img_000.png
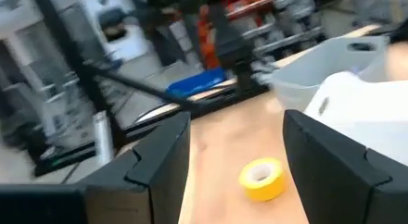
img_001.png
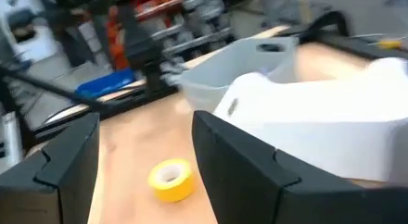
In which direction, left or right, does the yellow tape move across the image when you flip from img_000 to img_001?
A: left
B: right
A
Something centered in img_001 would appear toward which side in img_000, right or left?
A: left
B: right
B
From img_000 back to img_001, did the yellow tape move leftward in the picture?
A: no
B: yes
B
